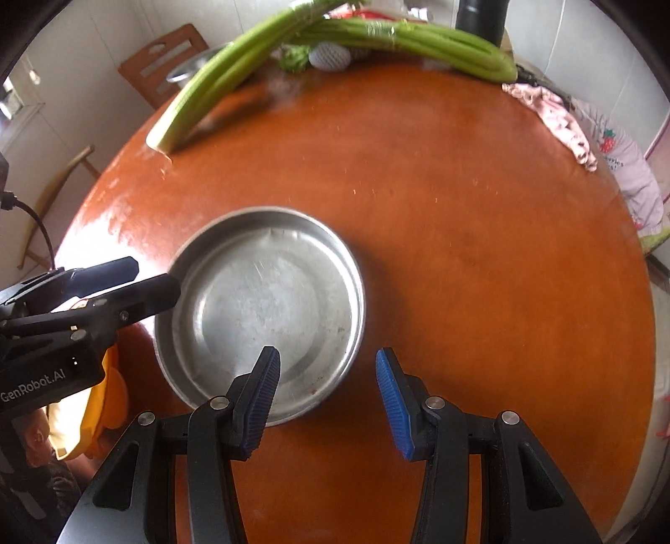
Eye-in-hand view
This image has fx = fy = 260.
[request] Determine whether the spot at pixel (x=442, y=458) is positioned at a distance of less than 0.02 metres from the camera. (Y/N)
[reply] N
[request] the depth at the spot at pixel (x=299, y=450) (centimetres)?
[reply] 12.9 centimetres
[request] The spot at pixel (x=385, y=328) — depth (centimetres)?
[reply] 15.2 centimetres
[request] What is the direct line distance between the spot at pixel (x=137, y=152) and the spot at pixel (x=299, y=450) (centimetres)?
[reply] 43.7 centimetres
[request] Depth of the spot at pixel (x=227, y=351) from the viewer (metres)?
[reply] 0.154 metres
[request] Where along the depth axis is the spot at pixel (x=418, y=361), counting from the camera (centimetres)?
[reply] 14.3 centimetres
